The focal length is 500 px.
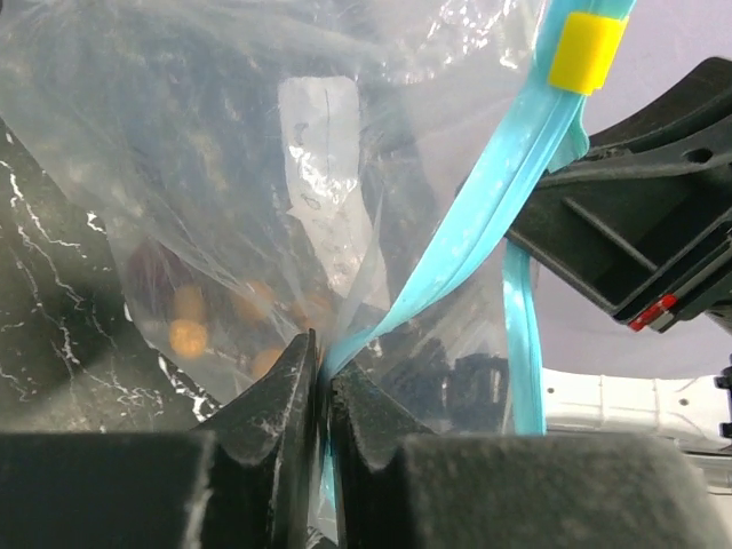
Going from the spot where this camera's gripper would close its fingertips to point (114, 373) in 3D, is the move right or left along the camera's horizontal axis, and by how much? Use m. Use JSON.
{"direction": "left", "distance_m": 0.174}

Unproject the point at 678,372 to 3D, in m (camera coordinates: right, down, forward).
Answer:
(0.446, 0.140, 0.736)

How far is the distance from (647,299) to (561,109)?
13.8 centimetres

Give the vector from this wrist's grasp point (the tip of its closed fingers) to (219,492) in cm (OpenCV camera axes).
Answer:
(0.3, -0.4, -11.3)

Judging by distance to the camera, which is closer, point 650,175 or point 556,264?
point 650,175

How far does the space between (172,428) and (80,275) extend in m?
0.141

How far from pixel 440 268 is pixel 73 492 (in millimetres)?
70

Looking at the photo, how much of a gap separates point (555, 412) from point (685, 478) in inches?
21.25

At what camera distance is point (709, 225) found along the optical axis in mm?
191

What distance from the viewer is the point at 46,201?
13.16 inches

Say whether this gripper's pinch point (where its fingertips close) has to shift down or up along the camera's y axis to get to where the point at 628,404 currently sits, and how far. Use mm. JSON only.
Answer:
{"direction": "down", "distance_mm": 111}

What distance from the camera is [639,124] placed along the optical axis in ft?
0.671

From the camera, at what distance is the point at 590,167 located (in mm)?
186

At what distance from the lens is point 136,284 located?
1.177 feet

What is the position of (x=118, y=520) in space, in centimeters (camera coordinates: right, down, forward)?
(-1.5, 1.5, 2.8)

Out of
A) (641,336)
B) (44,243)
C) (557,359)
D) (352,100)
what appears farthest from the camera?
(557,359)

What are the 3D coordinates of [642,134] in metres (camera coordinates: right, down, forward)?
(0.106, -0.054, 0.199)

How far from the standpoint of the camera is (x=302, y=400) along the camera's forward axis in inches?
3.51

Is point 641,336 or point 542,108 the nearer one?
point 542,108

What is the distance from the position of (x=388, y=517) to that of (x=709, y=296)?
0.217m

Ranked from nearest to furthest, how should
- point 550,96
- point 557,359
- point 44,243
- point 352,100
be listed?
1. point 550,96
2. point 352,100
3. point 44,243
4. point 557,359

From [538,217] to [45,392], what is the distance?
0.325 meters

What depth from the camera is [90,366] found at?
34.3 centimetres

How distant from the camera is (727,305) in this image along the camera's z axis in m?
0.232

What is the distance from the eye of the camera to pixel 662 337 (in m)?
0.732

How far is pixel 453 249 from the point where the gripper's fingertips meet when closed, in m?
0.069

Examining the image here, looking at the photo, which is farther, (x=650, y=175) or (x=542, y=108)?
(x=650, y=175)
